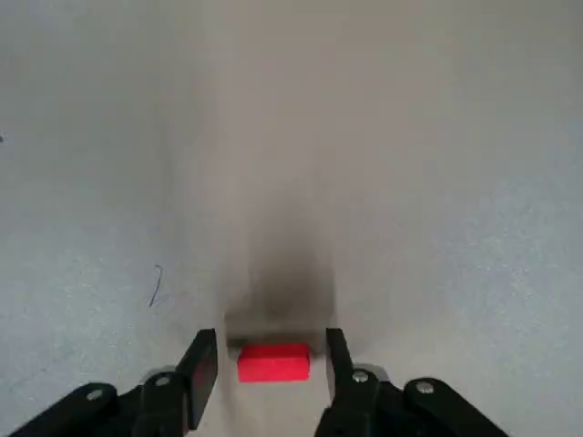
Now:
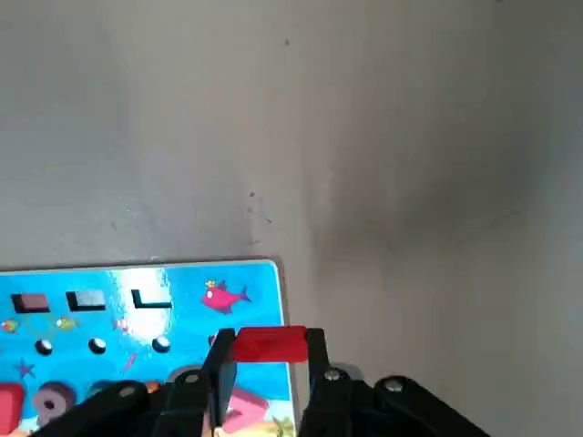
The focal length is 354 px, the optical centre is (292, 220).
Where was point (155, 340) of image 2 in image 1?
out of view
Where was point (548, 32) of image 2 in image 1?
[55, 169]
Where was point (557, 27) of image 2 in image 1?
[62, 165]
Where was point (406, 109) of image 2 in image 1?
out of view
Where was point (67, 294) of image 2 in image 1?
out of view
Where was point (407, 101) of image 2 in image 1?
out of view
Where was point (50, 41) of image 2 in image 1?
out of view
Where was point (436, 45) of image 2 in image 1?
out of view
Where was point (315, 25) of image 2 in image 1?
out of view
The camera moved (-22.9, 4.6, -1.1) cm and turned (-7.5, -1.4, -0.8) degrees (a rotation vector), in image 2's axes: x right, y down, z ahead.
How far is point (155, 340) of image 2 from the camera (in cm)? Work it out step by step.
Match in image 1: out of view, so can't triangulate
Depth by eye ≈ 22.8 cm
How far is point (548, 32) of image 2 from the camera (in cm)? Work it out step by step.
Match in image 1: (55, 169)
Lens distortion: small
With the camera's turn undone = (55, 169) rotated by (7.5, 1.4, 0.8) degrees = (62, 118)
Shift in x = 62 - 548 = -486 px
Pixels from centre = 62 - 292 = -230 px
Depth = (focal length * move right - pixels from centre * move ahead) / shift = (354 * (-22.9) - (-230) * (-1.1)) / (-486) = (-8106.6 - 253) / (-486) = -8359.6 / (-486) = 17.2 cm
